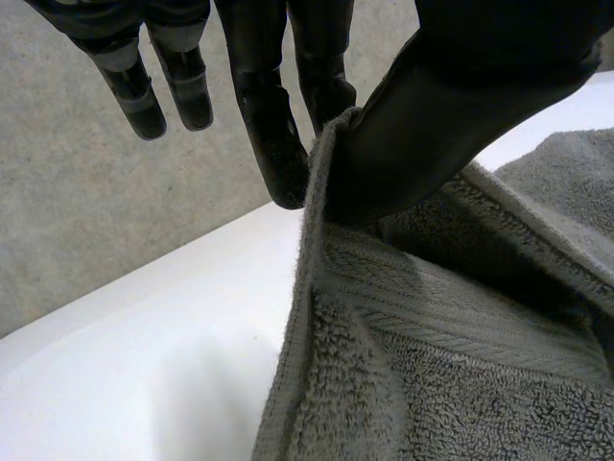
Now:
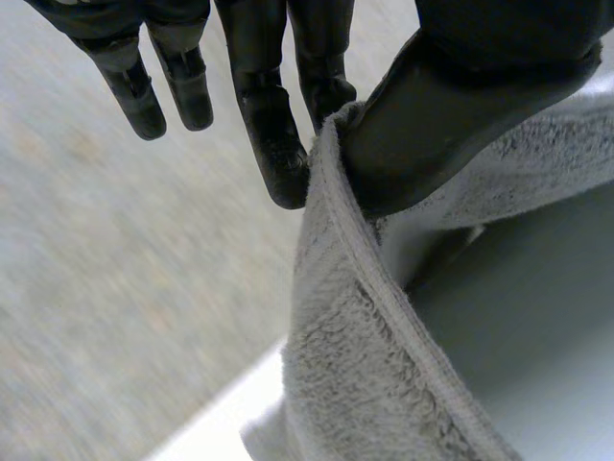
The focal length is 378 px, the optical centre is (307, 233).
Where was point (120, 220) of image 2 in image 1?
[71, 85]
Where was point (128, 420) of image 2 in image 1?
[53, 268]
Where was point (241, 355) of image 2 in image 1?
[166, 237]
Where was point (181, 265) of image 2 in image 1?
[125, 144]
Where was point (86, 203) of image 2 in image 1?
[38, 58]
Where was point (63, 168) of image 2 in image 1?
[15, 14]
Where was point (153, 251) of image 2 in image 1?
[99, 124]
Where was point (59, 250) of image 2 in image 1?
[3, 98]
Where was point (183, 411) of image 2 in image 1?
[105, 271]
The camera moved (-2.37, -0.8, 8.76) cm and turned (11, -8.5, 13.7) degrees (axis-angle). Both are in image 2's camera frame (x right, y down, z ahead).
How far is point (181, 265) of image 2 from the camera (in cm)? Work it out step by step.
Match in image 1: (125, 144)
Lens distortion: small
Corrected for the turn = (125, 144) rotated by (-11, 8.5, -13.7) degrees = (186, 256)
Parallax in y = 256 − 265 = -9 px, too small to triangulate
Depth ≈ 55.2 cm
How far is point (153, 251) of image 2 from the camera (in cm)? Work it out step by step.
Match in image 1: (99, 124)
Lens distortion: small
Corrected for the turn = (99, 124) rotated by (-11, 8.5, -13.7) degrees = (161, 244)
Parallax in x = 161 − 153 = 8 px, too small to triangulate
Depth ≈ 53.9 cm
